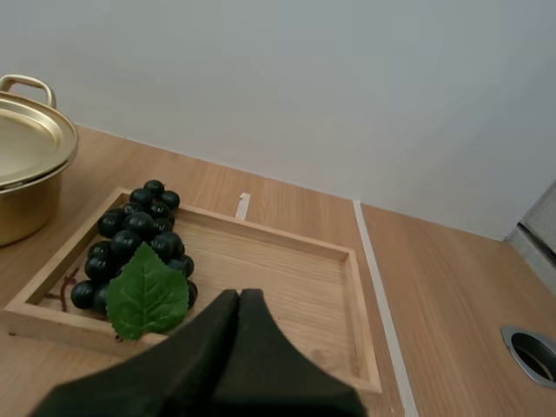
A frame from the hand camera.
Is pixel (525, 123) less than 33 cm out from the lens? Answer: no
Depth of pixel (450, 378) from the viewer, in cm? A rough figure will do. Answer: 30
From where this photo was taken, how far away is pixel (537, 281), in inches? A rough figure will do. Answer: 18
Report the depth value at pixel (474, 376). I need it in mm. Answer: 304
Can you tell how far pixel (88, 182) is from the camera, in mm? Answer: 375
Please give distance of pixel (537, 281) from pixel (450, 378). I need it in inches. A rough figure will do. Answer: 11
